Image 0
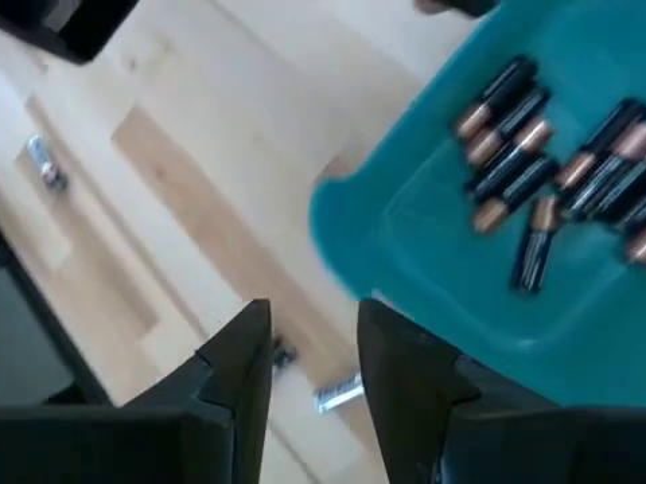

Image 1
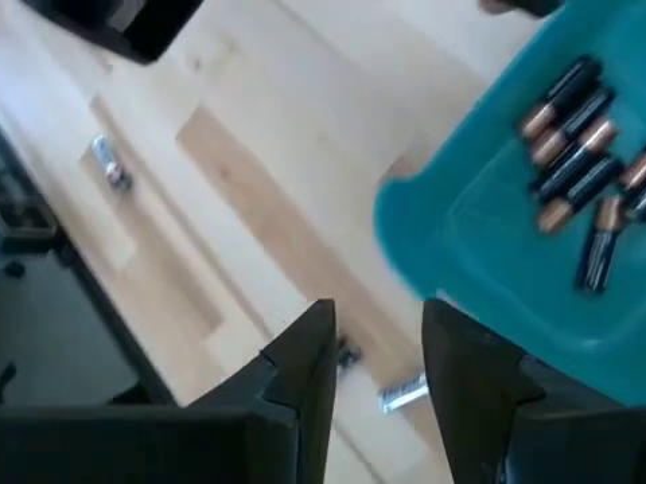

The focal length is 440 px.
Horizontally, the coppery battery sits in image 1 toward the right.
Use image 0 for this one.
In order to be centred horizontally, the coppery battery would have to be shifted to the left.
